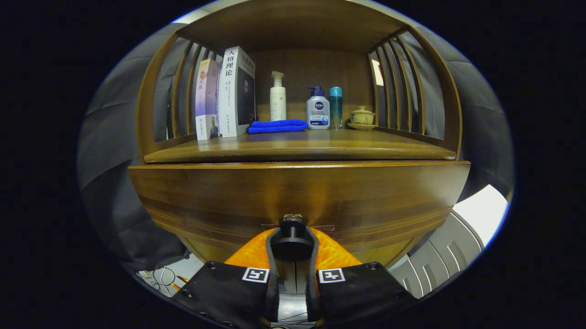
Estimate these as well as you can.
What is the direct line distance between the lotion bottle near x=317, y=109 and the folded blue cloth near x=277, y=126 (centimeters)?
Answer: 12.2 centimeters.
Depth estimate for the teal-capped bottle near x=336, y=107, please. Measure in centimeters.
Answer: 36.1 centimeters.
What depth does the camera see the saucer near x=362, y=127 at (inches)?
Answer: 14.9 inches.
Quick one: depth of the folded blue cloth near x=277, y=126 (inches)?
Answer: 12.7 inches.
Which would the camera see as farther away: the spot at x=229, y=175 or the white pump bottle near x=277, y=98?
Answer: The white pump bottle near x=277, y=98.
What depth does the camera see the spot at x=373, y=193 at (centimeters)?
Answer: 13.8 centimeters.
